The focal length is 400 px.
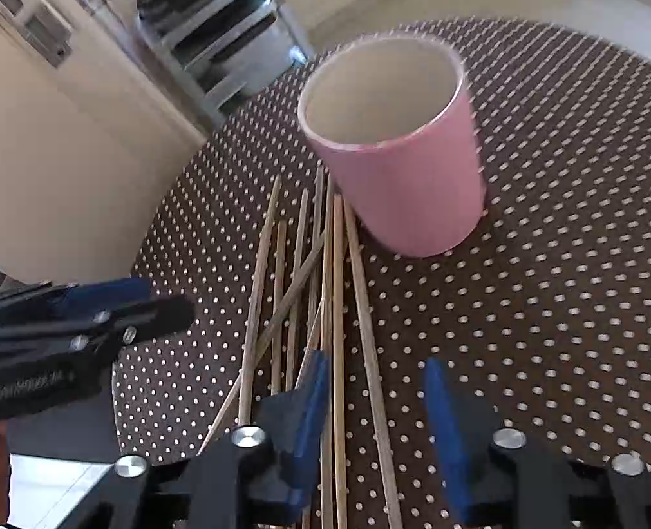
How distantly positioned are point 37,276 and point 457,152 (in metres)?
0.467

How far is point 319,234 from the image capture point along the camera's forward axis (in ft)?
0.880

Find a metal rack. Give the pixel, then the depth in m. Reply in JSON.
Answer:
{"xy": [223, 32], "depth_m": 0.756}

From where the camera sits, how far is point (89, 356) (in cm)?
12.5

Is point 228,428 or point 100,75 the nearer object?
point 228,428

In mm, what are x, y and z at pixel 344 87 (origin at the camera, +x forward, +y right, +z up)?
(188, 8, 90)

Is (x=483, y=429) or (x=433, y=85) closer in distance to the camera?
(x=483, y=429)

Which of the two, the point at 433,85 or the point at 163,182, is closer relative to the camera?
the point at 433,85

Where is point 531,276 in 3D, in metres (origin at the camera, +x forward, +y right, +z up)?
(0.202, 0.115, -0.007)

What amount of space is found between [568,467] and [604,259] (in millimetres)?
167

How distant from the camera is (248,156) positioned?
1.104 feet

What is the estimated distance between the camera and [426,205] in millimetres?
188

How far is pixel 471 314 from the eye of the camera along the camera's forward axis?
0.209 meters

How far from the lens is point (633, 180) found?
194 millimetres

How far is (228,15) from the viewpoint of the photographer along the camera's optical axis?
2.449 ft

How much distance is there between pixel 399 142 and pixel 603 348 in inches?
5.99

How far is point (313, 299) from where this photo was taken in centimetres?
24.9

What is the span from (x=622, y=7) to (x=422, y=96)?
165.5cm
